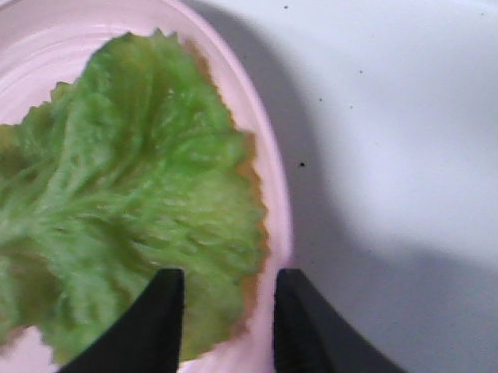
### Identify whether the pink plate at pixel 33,41 is left or right of the gripper in the image.
left

### My hand camera: how far up or down to the pink plate at pixel 33,41 from my aim (cm)?
5.0 cm up

### How far in front of the end effector tip, along its axis, is the pink plate at pixel 33,41 (cm)?
~13.0 cm

